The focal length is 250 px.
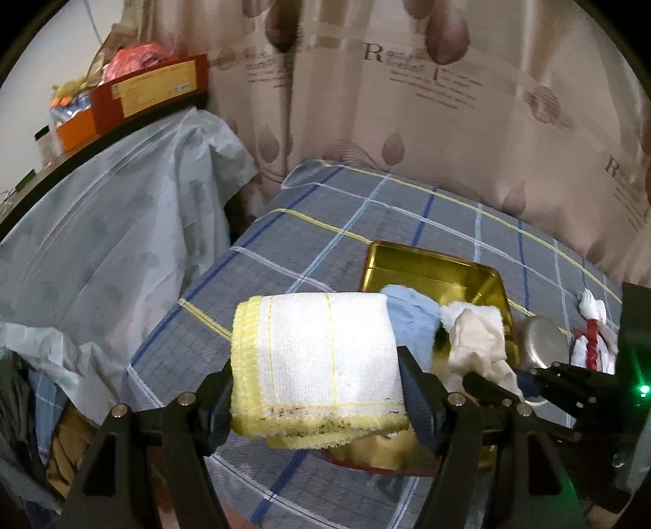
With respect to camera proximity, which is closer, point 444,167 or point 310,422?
point 310,422

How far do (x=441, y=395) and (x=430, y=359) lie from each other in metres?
0.153

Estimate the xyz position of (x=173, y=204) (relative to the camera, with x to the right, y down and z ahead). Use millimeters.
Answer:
(-389, -200, 554)

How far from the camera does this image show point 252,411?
8.2cm

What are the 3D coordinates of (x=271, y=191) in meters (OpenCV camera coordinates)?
(-0.123, -0.218, 0.574)

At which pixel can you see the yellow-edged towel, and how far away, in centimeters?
[315,354], 9.8 centimeters

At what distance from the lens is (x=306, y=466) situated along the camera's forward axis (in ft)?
0.549

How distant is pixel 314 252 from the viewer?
0.335 meters

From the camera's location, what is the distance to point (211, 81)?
49.5cm

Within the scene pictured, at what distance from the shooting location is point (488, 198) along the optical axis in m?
0.423

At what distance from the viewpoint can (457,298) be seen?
0.287 m

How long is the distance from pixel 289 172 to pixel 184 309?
1.269ft

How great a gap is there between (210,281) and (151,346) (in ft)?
0.373

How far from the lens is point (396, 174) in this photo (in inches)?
19.71

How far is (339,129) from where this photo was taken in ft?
1.596

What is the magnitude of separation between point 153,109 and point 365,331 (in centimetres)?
70.0

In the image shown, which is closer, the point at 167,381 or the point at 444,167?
the point at 167,381
